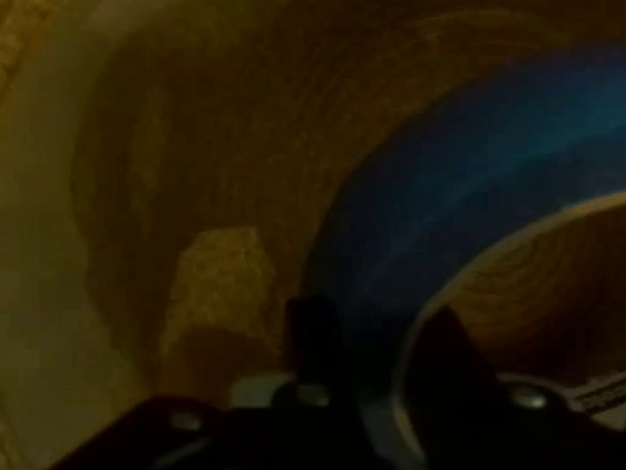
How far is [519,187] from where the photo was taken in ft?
0.452

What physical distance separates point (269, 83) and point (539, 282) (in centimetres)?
8.8

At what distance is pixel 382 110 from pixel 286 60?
0.091ft

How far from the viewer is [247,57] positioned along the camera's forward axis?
0.209m

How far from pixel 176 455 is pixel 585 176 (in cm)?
7.3

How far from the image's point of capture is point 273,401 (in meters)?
0.127

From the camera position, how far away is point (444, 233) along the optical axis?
141 millimetres

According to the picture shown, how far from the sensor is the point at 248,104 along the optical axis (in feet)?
0.702

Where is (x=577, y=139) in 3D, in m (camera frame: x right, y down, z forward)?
(0.037, -0.014, 0.135)

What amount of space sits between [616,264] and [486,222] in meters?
0.109

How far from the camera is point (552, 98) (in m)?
0.140

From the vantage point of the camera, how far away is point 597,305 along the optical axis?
240 millimetres

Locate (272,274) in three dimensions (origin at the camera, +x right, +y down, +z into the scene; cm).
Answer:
(-1.1, 1.0, 23.2)

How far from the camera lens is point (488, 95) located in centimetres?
14.5

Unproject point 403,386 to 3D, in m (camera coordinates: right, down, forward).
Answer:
(0.015, 0.027, 0.159)

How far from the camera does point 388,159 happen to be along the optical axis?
0.495 feet
